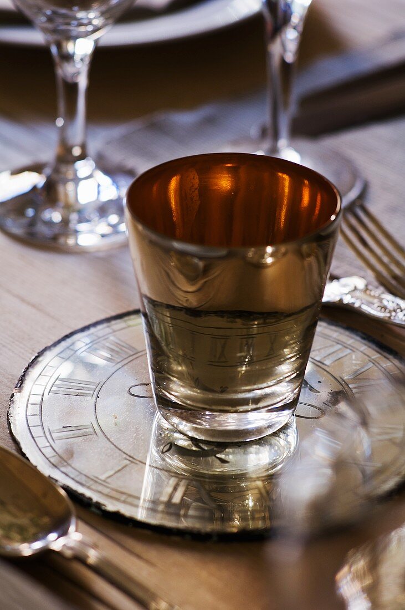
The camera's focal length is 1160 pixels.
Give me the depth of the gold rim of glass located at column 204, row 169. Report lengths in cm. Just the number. 40.7
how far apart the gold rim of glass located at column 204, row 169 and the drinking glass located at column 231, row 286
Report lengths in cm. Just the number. 6.7
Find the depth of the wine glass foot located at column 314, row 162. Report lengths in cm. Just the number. 62.4
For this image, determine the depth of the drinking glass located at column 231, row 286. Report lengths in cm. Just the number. 35.5
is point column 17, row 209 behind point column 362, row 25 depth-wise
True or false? false
